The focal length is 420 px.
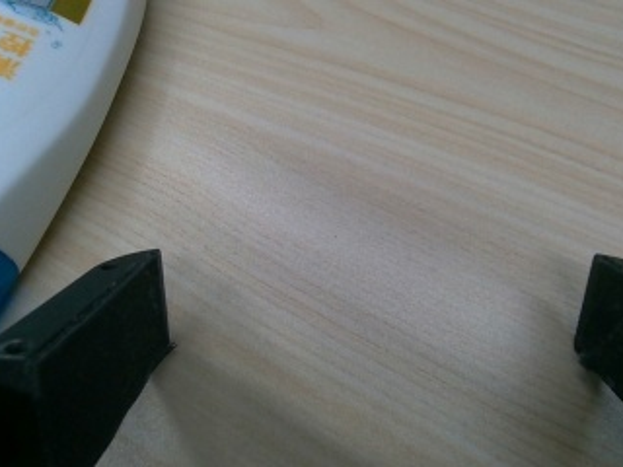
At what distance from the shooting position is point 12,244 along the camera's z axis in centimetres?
9.5

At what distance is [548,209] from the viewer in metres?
0.111

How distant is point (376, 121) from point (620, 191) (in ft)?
0.232

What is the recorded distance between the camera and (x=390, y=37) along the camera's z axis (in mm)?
144

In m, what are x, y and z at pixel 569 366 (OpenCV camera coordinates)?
(0.059, 0.030, 0.093)

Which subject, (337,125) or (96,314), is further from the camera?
(337,125)

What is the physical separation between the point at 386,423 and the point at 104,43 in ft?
0.397

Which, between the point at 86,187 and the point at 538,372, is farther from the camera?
the point at 86,187

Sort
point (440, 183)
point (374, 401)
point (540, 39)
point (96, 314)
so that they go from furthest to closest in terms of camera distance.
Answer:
point (540, 39) → point (440, 183) → point (374, 401) → point (96, 314)

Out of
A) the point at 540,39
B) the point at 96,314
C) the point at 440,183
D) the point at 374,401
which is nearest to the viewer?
the point at 96,314

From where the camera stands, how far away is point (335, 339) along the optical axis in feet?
0.322

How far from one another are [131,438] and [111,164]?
0.073 metres

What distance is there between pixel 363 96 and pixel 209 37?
0.058 metres

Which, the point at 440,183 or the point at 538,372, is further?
the point at 440,183

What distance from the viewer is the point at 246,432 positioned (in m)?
0.090

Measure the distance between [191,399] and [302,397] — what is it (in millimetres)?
24

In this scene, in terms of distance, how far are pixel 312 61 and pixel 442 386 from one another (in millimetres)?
106

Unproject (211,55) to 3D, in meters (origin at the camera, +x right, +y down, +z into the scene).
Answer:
(-0.033, -0.059, 0.142)

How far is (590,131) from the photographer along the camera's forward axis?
0.123 metres

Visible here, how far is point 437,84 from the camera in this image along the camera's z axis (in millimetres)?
133

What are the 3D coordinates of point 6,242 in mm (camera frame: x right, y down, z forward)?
(-66, 2, 94)

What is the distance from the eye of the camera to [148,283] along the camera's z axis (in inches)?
3.05

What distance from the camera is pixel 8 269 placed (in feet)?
0.315
